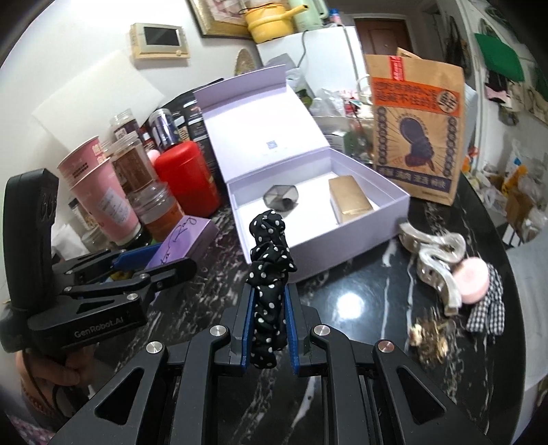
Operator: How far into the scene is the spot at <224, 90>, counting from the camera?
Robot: The spot at <224, 90> appears at a camera distance of 39.8 centimetres.
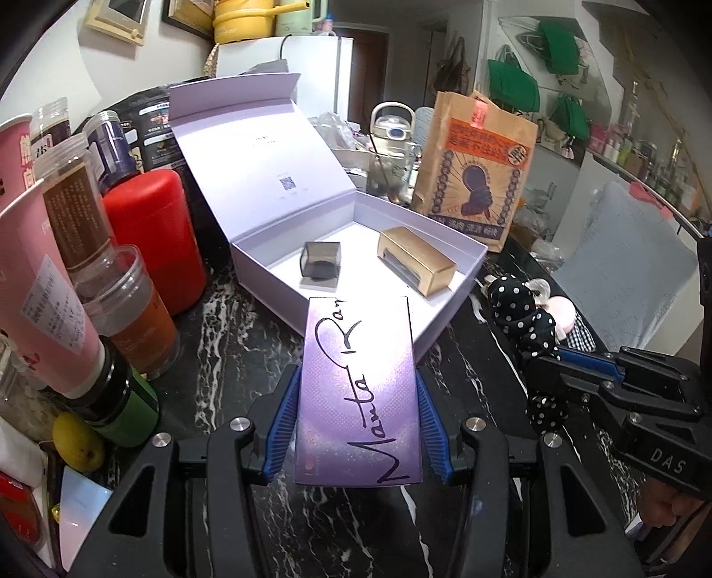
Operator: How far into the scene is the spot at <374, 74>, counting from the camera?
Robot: The spot at <374, 74> appears at a camera distance of 279.5 centimetres.
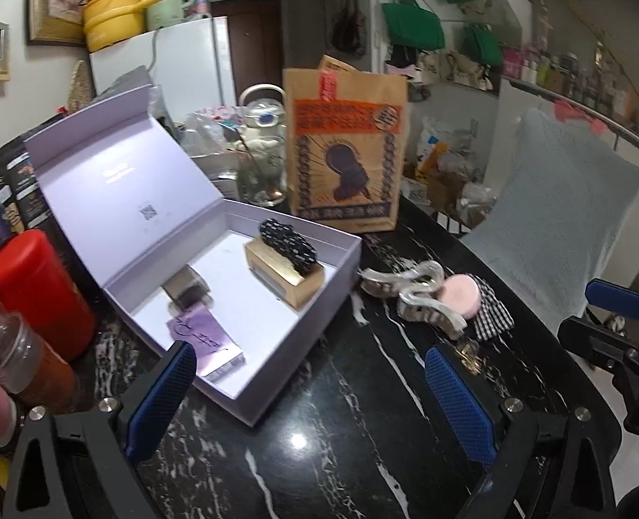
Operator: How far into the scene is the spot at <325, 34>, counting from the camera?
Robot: The spot at <325, 34> appears at a camera distance of 237.3 centimetres.
